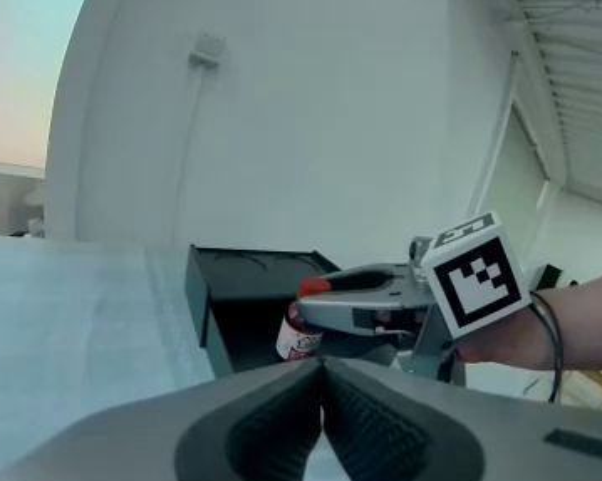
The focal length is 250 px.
- Which sits in front relative to the camera, the spot at (453, 332) or the spot at (428, 143)?
- The spot at (453, 332) is closer.
- how far away is the spot at (428, 143) from the spot at (379, 284)
- I'd say 120.0 centimeters.
- Now find how far the spot at (190, 123) is from the spot at (304, 188).
- Roughly 44.5 centimeters in a straight line.
- nearer the camera? the spot at (379, 284) or the spot at (190, 123)
- The spot at (379, 284) is nearer the lens.
- Which of these two is further from the camera: the spot at (304, 188), the spot at (478, 193)?
- That would be the spot at (478, 193).
- Is the spot at (493, 181) more distant from the camera than 300 centimeters? Reply YES or NO.
- NO.
- If I drew a straight line from the spot at (478, 193) to the spot at (493, 181), how long would it be?
- About 78.0 centimeters, straight-line.
